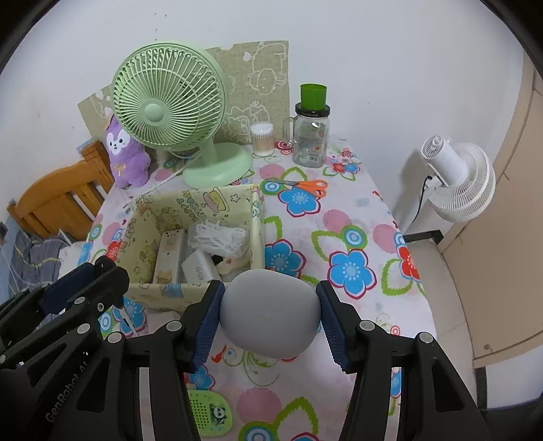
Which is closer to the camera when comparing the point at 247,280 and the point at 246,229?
the point at 247,280

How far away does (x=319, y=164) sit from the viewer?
448mm

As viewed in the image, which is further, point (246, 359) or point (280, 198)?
point (280, 198)

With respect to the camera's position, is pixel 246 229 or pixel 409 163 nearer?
pixel 246 229

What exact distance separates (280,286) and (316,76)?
520mm

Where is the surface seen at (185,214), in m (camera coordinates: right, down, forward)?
(-0.136, -0.029, 0.318)

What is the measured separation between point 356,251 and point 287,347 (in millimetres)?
268

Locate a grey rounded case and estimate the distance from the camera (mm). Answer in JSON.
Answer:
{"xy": [270, 310], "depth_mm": 101}

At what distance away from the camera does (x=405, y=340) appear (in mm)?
67

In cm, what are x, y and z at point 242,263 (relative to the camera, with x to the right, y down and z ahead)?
(-4.2, 4.7, 30.9)

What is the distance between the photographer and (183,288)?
0.201 metres

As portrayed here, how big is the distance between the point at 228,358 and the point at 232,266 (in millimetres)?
136

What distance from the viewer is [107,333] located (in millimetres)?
252

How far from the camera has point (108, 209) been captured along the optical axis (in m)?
0.439

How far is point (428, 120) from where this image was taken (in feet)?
1.559

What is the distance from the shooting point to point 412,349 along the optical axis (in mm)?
60

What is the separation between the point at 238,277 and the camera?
0.111 metres

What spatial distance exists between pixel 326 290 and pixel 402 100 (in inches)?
25.61
